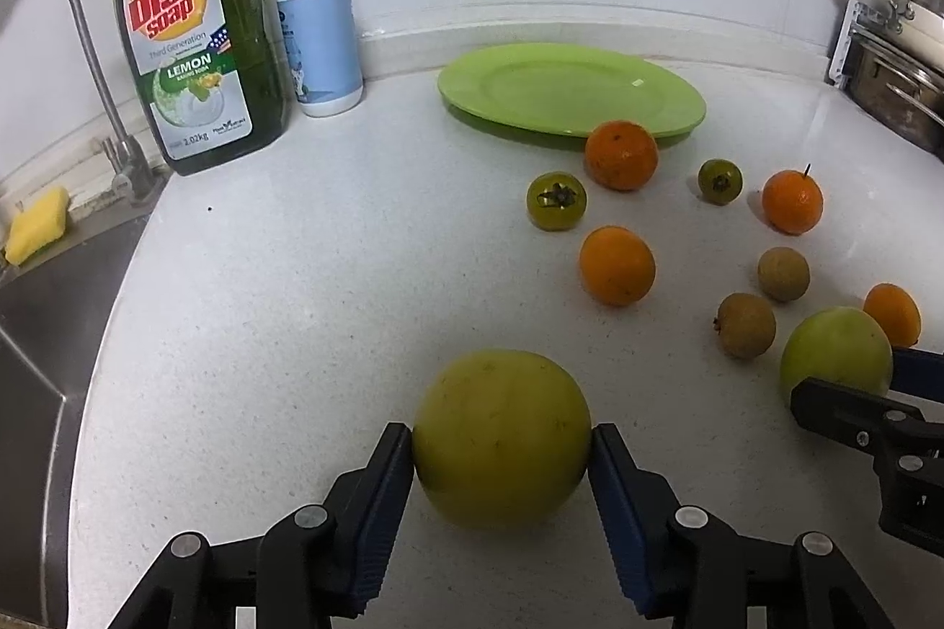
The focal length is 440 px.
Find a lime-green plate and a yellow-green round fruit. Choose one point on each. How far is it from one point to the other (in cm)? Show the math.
Lime-green plate: pixel (563, 89), depth ≈ 33.8 cm
Yellow-green round fruit: pixel (503, 424), depth ≈ 10.0 cm
Offset across the image ≈ 22.7 cm
Depth offset = 33.8 - 10.0 = 23.8 cm
Distance = √(offset across the image² + depth offset²) = √(22.7² + 23.8²) = 32.9 cm
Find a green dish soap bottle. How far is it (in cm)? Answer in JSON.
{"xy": [190, 5], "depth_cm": 18.4}
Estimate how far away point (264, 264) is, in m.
0.208
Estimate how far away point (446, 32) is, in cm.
36.7
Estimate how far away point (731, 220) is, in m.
0.233
